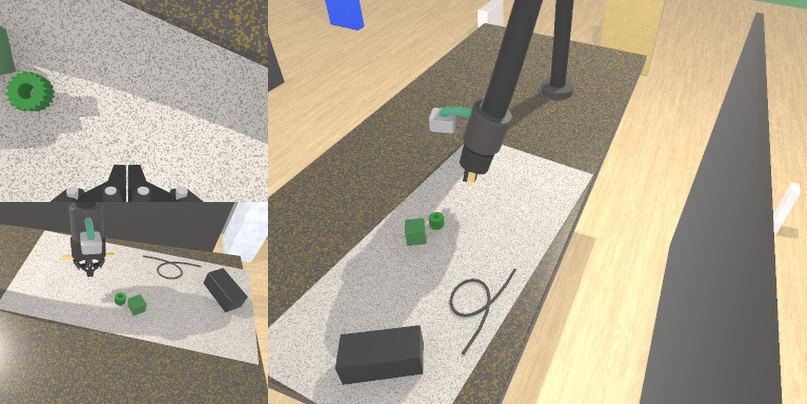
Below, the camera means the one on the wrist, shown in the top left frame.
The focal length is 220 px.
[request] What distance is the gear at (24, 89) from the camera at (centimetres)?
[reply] About 15.3 centimetres.
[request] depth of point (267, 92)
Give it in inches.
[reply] About 7.0 inches.
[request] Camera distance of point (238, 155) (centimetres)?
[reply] About 17.3 centimetres.
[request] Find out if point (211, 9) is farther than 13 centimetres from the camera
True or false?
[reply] True.
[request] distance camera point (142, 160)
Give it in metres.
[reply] About 0.167 metres.
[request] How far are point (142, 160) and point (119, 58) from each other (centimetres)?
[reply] About 8.0 centimetres.
